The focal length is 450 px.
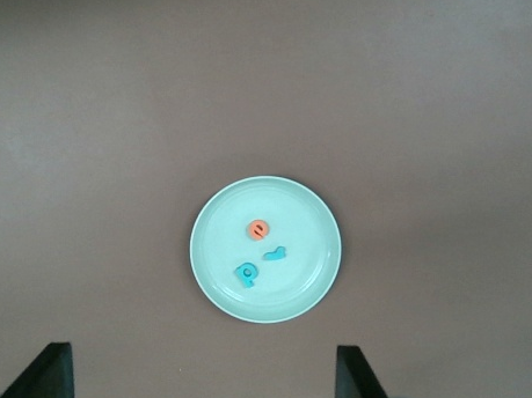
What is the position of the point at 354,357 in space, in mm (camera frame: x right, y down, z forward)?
(26, 48, 137)

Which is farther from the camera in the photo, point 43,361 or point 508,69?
point 508,69

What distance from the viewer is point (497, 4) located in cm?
58.8

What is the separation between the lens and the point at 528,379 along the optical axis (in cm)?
65.3

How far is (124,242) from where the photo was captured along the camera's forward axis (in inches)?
23.80

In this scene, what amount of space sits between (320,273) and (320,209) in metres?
0.088

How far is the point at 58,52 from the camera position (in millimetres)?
568

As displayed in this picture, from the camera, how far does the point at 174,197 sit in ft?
1.969

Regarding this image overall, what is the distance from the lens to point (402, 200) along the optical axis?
0.615m

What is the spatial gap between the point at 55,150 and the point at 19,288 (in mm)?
203

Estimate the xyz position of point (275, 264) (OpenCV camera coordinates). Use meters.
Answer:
(0.012, 0.089, 0.615)

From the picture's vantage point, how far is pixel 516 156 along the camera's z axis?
2.015ft

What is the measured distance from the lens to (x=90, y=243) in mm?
602

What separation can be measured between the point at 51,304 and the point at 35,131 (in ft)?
0.794

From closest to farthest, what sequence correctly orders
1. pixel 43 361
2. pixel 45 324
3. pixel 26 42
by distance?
pixel 43 361, pixel 26 42, pixel 45 324

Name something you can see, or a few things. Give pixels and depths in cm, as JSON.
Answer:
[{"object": "green plate", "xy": [310, 214], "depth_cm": 60.2}]

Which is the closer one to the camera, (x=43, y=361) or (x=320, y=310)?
(x=43, y=361)

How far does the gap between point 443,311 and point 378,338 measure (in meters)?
0.097
